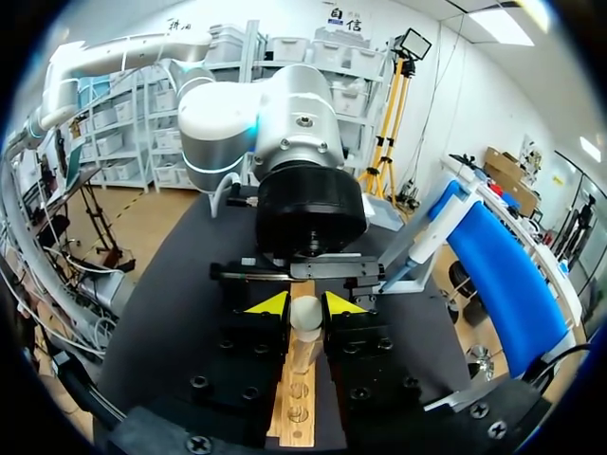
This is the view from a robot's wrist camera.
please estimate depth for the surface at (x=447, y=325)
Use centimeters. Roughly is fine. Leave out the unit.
31
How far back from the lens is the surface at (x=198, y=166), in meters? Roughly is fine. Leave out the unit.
0.24
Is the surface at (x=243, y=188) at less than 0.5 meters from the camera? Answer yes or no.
no
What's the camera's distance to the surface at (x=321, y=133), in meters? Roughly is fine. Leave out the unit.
0.17
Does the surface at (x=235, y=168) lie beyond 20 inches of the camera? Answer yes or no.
no
